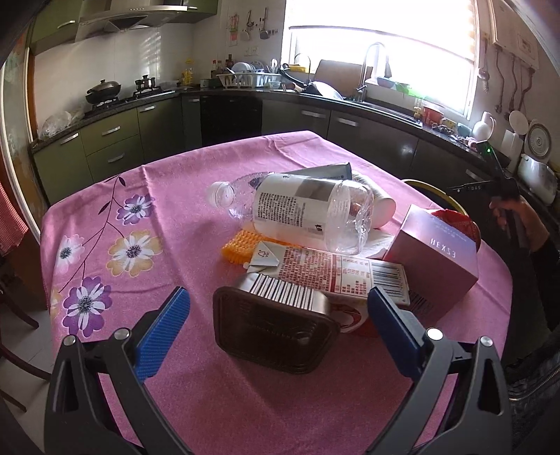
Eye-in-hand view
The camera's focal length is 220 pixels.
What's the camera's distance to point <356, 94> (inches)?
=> around 40.7 inches
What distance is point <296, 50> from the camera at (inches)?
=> around 50.3 inches
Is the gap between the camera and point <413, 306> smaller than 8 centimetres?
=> no
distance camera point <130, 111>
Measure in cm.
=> around 111.9 centimetres
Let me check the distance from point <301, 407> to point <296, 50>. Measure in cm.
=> around 194.7 centimetres
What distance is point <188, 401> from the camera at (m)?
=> around 0.102 metres
